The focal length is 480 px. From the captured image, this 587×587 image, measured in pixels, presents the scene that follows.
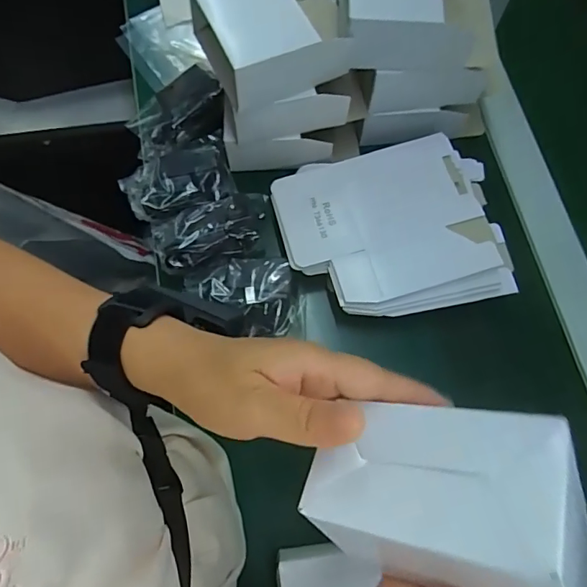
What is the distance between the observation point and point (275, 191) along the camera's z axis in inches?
19.98

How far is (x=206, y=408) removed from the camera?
0.761 feet

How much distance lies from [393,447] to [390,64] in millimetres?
372

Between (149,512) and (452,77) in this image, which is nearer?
(149,512)

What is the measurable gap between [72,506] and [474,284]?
0.383 m

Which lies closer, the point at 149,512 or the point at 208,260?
the point at 149,512

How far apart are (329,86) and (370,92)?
4.7 cm

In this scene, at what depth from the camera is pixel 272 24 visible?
0.394 meters

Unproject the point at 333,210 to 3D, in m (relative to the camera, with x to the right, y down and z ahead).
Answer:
(0.041, -0.085, 0.493)

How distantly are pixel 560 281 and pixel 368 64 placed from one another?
0.342m

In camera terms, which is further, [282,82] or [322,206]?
[322,206]

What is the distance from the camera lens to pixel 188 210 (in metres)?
0.498

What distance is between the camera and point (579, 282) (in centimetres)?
56.6

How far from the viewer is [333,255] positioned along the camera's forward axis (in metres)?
0.476

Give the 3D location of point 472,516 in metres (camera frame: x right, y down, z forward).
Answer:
(0.065, 0.081, 0.176)

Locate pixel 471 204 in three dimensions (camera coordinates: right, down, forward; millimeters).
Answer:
(178, -89, 481)

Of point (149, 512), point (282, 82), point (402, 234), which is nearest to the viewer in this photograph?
point (149, 512)

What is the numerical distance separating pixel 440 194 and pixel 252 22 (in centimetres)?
23.5

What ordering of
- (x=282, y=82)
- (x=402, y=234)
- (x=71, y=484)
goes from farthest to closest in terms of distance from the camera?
(x=402, y=234) > (x=282, y=82) > (x=71, y=484)

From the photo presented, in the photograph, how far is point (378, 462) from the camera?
8.31 inches

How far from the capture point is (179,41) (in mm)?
616

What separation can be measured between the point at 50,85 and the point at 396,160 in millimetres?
917

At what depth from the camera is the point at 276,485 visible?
0.458 m
